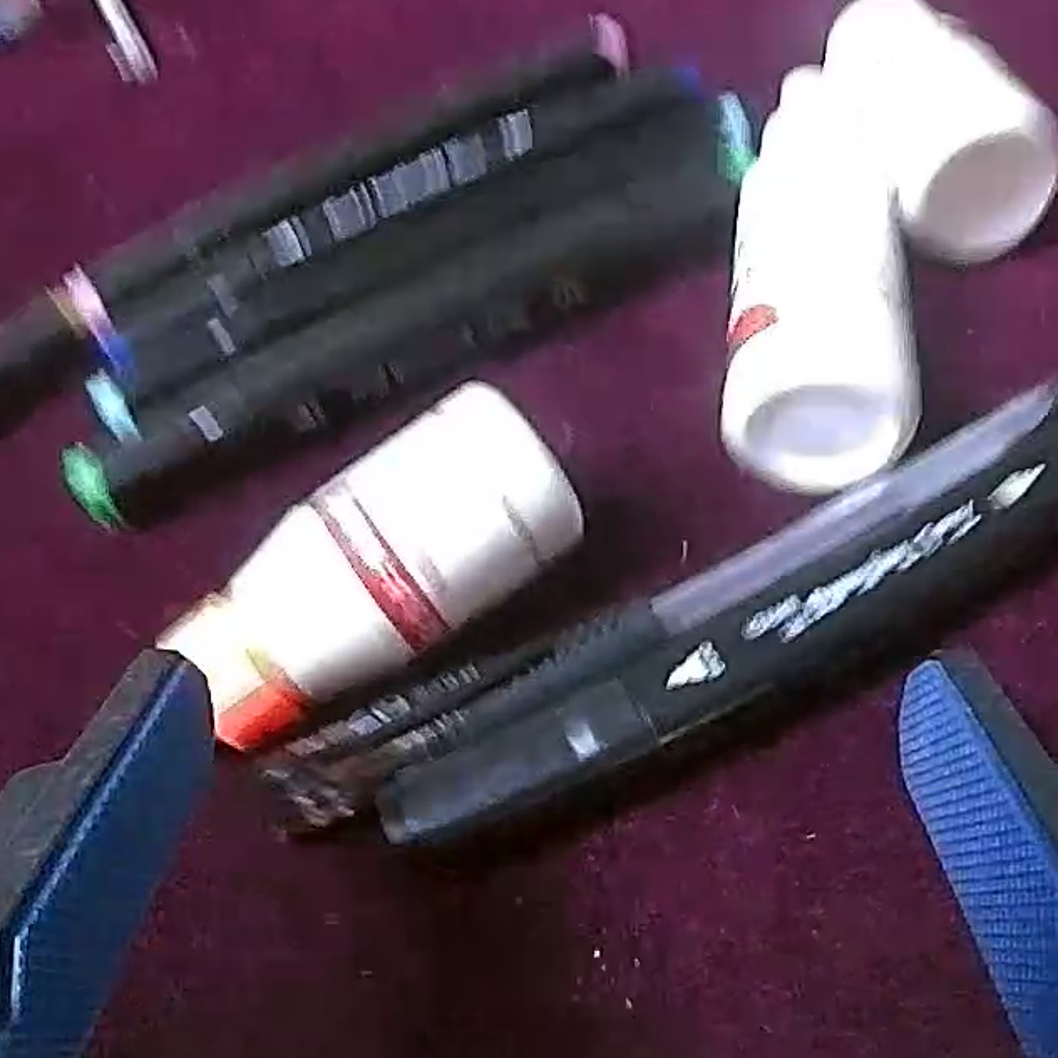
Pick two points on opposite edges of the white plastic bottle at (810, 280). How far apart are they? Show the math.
Real size ≈ 2.9 cm
Edges: (733, 275), (907, 288)
Apparent size = √((907 - 733)² + (288 - 275)²) = 174 px
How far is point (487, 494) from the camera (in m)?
0.134
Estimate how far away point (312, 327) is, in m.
0.193
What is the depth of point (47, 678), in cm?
16.4
